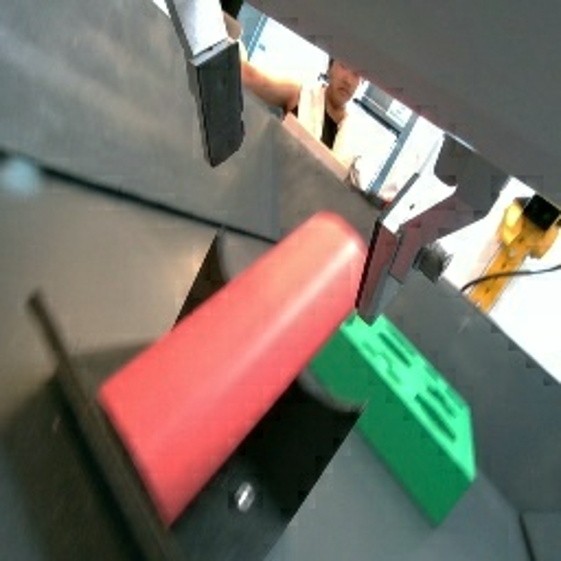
[request] How far is pixel (75,152) from pixel (211,62)? Use centimetres.
[reply] About 23.9 centimeters
[request] So how far away from us is pixel (445,463) in this picture? Use centimetres.
[reply] About 30.7 centimeters
[request] Checking: how far is pixel (211,294) from pixel (229,384)? Use centimetres.
[reply] About 8.1 centimeters
[request] Tell me how far it is between pixel (331,288) and pixel (115,235). Use centimetres.
[reply] About 20.9 centimeters
[request] From where this photo was taken, how far away is pixel (331,288)? Use centimetres.
[reply] About 19.1 centimeters
[request] For this image, determine the depth of pixel (229,384). Use centimetres.
[reply] About 14.8 centimeters
[request] Does pixel (211,294) appear closer to the camera than pixel (115,235) in this picture? Write 1 for yes and 0 for no.
[reply] 1
